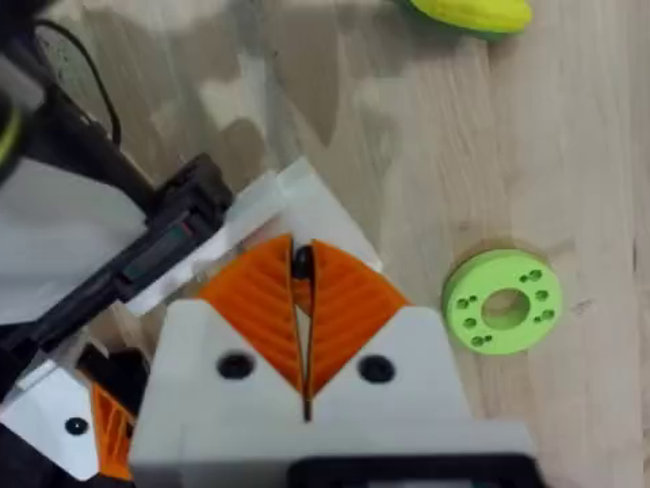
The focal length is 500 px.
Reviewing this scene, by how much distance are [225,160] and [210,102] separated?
0.042 meters

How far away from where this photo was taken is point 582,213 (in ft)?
1.277

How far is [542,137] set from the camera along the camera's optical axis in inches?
14.33

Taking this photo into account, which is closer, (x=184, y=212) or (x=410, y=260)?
(x=184, y=212)

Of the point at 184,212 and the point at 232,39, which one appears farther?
the point at 232,39

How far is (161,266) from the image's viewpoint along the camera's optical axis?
0.175m

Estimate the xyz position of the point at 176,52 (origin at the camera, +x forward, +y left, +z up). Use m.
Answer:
(0.323, 0.099, 0.128)

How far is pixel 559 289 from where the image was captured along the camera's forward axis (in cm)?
39.2

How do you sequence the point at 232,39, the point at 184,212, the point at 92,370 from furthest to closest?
the point at 232,39
the point at 92,370
the point at 184,212

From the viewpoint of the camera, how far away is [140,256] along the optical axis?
6.74 inches

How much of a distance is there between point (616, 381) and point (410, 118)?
0.304 meters

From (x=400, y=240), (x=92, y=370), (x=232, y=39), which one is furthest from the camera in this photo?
(x=400, y=240)

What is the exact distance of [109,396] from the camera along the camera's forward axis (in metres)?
0.218

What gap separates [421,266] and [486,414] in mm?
165

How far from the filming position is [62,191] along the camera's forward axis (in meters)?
0.144

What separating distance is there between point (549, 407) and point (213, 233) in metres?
0.402

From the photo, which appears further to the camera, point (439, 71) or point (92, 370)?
point (439, 71)

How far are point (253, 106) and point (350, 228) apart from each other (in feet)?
0.583

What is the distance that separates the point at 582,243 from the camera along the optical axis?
0.399 m

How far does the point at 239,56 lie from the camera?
327mm

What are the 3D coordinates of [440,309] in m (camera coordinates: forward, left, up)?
(0.416, -0.094, -0.054)

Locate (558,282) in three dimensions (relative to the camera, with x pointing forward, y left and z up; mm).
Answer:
(409, -186, -31)

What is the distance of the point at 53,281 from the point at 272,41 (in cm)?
22.9
